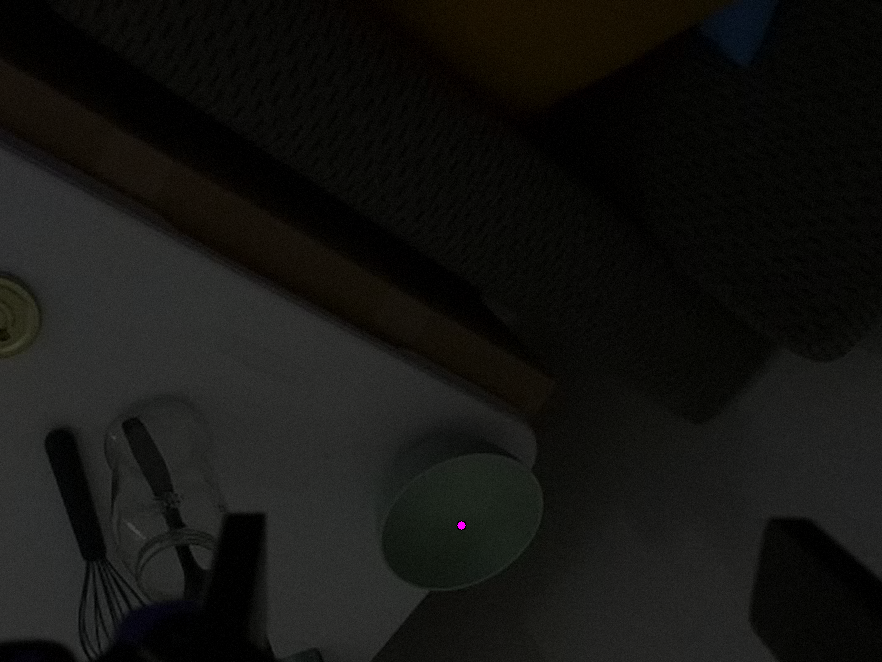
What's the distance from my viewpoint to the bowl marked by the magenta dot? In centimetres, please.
around 85.7 centimetres

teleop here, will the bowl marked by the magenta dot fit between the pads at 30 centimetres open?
yes

